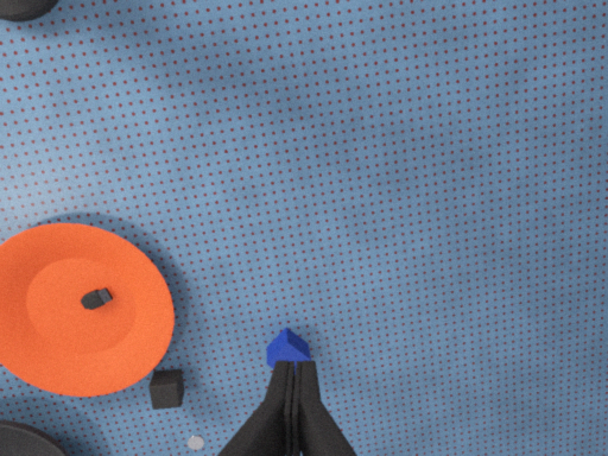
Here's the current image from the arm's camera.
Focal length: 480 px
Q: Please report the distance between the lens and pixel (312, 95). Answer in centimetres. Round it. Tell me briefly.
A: From where the picture was taken, pixel (312, 95) is about 44 cm away.
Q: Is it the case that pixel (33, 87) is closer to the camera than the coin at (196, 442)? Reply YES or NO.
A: YES
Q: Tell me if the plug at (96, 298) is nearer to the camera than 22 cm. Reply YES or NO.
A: NO
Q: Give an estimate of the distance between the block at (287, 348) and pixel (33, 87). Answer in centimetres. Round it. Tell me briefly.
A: The distance separating the block at (287, 348) and pixel (33, 87) is roughly 33 cm.
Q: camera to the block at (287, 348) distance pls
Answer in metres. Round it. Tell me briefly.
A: From the lens, the block at (287, 348) is about 0.48 m away.
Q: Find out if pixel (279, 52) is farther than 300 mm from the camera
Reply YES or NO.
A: YES
